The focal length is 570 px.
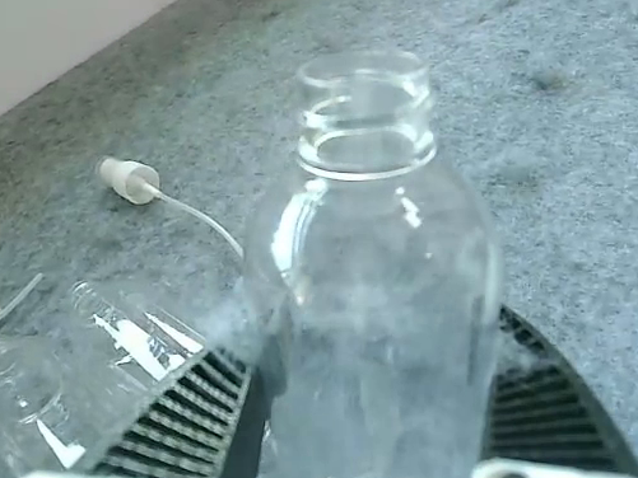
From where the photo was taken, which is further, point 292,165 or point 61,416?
point 292,165

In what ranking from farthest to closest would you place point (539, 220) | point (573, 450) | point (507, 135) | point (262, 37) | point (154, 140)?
point (262, 37)
point (154, 140)
point (507, 135)
point (539, 220)
point (573, 450)

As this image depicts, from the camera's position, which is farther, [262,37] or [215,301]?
[262,37]

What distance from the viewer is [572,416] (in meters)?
0.091

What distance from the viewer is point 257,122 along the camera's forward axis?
372 millimetres

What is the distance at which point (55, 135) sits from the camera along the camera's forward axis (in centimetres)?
41.5

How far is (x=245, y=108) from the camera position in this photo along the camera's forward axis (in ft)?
1.270

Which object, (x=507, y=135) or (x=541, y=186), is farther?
(x=507, y=135)

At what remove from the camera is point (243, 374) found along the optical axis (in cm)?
11.2

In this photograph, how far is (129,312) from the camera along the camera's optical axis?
276 mm

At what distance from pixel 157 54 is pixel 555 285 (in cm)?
37.7

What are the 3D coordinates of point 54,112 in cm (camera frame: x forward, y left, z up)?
(43.9, 20.3, 9.7)

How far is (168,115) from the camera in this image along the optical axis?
15.88 inches

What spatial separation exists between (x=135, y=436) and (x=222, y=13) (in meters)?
0.484

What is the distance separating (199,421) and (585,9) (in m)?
0.392

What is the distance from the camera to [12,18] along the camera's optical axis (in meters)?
0.445

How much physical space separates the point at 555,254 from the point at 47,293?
0.248m

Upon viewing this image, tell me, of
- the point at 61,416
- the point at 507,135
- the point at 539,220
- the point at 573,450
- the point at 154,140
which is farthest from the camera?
the point at 154,140

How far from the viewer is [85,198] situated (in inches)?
13.83

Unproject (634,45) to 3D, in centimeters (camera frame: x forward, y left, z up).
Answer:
(34.3, -18.7, 11.5)

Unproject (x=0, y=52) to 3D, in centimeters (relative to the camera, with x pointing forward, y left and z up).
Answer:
(44.6, 24.9, 14.6)

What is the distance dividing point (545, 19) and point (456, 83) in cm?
8.8

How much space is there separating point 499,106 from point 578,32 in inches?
3.51
